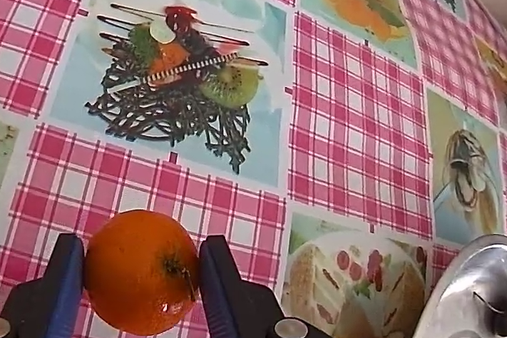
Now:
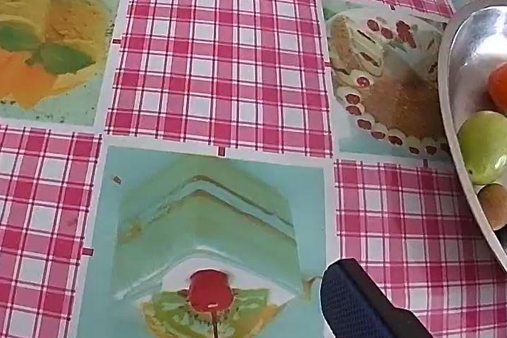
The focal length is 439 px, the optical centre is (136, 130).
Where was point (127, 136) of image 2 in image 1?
out of view
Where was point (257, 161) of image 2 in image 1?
out of view
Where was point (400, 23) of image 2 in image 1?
[374, 253]
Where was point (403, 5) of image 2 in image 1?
[384, 222]
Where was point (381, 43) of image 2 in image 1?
[345, 289]
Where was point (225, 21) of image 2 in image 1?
hidden
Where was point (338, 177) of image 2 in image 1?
out of view
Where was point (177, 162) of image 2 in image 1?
out of view
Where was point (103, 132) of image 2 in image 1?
out of view
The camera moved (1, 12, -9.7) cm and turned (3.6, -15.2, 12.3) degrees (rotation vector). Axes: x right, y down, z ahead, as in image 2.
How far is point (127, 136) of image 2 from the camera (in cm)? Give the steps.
Same point in image 1: out of view, so can't triangulate
Depth by eye ≈ 22.8 cm
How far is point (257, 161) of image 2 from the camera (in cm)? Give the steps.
Same point in image 1: out of view, so can't triangulate
Depth by eye ≈ 22.0 cm
